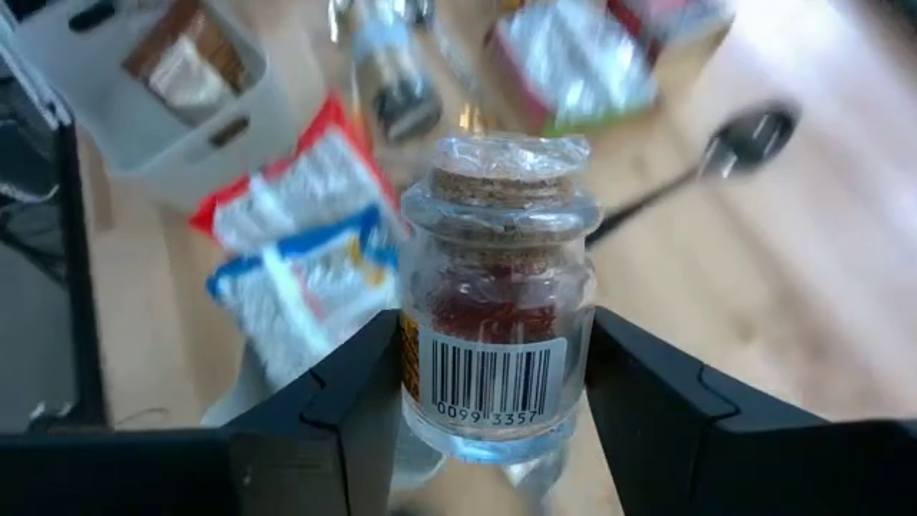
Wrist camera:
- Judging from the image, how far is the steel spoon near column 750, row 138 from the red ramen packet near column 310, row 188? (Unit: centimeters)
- About 32.4 centimeters apart.
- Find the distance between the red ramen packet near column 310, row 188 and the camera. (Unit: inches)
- The camera is 10.8 inches from the red ramen packet near column 310, row 188.
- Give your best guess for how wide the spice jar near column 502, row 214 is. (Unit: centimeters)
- I'd say 3.5 centimeters.
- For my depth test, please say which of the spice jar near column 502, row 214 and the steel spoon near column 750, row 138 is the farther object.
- It's the steel spoon.
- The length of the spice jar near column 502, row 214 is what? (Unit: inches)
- Around 2.5 inches, longest side.
